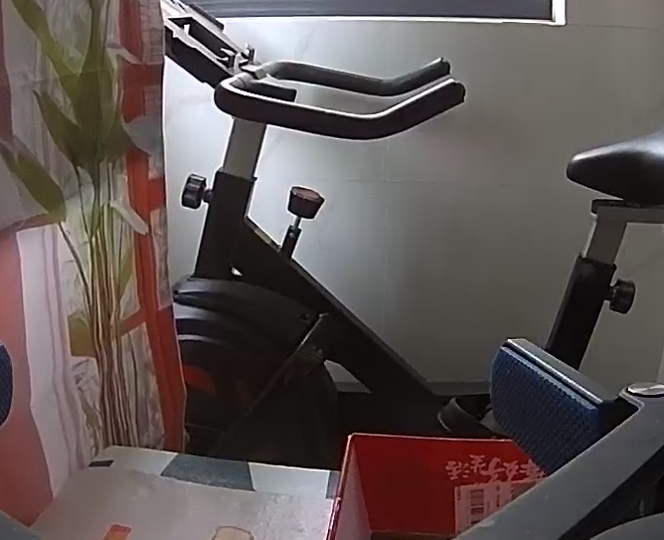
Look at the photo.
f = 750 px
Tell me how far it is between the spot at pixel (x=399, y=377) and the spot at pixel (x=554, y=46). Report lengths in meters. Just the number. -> 0.636
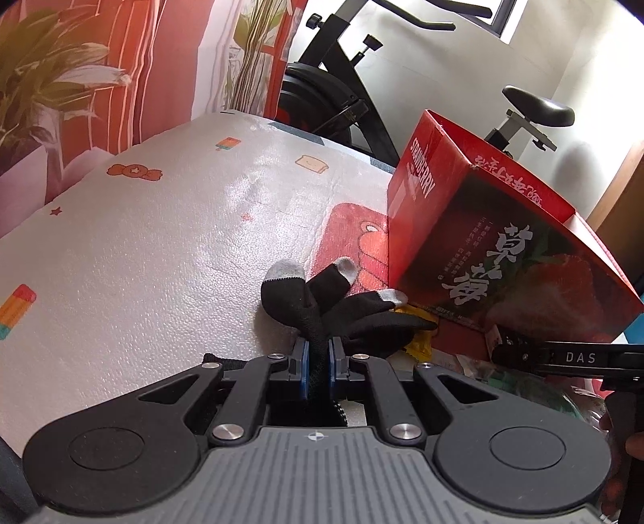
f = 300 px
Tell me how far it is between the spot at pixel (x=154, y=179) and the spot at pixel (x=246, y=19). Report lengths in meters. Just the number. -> 0.344
